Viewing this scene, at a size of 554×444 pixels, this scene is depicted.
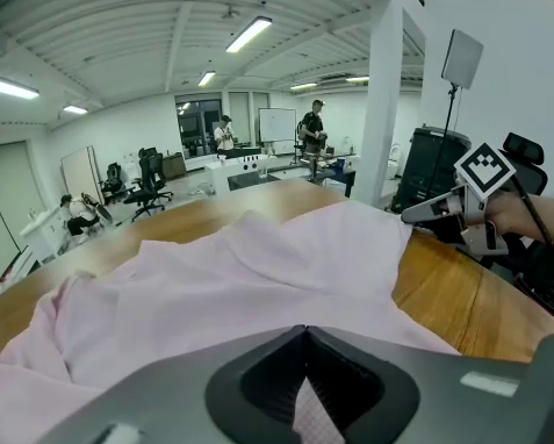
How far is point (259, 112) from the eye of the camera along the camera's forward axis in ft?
14.027

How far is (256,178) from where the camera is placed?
51.37 inches

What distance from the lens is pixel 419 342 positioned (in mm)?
93

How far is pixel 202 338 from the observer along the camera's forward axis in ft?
0.411

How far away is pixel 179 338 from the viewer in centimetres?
12.5

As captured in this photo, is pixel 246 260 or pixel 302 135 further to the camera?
pixel 302 135

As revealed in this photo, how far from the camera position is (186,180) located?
15.906 ft

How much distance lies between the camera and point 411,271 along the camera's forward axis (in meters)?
0.180

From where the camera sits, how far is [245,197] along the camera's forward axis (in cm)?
42.2

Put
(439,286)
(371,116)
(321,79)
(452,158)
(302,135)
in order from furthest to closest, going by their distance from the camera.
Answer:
(321,79), (302,135), (371,116), (452,158), (439,286)

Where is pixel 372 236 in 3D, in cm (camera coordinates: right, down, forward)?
(14.4, 2.0, 24.2)

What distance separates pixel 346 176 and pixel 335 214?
1.360 metres

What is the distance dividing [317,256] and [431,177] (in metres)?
1.585

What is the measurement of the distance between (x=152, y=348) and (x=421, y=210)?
38.5 cm

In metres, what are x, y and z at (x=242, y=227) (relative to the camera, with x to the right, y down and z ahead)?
(-0.050, 0.007, 0.253)

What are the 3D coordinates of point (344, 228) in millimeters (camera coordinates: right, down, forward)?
(107, 9, 265)

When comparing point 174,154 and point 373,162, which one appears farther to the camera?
point 174,154

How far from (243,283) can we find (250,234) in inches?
3.11

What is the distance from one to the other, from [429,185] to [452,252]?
1.452 m

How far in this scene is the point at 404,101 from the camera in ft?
11.521

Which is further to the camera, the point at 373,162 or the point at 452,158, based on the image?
the point at 373,162

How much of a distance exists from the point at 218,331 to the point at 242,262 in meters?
0.085

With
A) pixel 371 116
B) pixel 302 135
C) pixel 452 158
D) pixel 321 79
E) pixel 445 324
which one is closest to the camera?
pixel 445 324
